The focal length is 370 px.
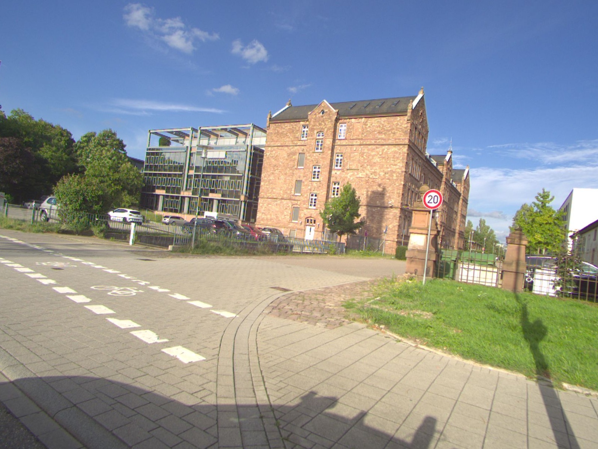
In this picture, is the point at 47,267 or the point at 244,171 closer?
the point at 47,267

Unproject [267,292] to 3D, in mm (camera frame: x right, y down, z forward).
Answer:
(-748, 1563, 8798)

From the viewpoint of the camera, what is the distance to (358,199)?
134ft

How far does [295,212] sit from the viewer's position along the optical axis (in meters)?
53.8

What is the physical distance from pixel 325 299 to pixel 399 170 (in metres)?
39.6

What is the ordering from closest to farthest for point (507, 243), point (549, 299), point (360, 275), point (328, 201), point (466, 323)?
point (466, 323), point (549, 299), point (507, 243), point (360, 275), point (328, 201)

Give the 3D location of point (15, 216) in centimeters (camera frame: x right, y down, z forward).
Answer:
(-1374, -36, 1845)

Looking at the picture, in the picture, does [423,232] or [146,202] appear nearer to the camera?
[423,232]

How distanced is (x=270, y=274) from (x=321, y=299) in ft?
12.1

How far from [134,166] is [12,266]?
6463cm

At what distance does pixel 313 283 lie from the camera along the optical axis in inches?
449

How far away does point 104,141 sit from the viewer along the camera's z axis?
68.9m

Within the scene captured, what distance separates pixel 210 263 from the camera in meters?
13.1

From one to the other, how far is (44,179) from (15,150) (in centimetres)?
731

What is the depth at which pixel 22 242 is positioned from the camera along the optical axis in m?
13.5

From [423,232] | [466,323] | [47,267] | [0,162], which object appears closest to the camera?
[466,323]

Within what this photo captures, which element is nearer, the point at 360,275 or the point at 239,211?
the point at 360,275

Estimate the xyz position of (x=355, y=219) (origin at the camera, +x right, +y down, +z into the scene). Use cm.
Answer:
(755, -68, 4820)

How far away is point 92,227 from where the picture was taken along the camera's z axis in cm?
1984

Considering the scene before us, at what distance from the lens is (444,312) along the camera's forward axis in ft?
25.3

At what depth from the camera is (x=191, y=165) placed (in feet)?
219

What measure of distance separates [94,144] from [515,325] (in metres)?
74.9

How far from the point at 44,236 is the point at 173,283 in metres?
11.3
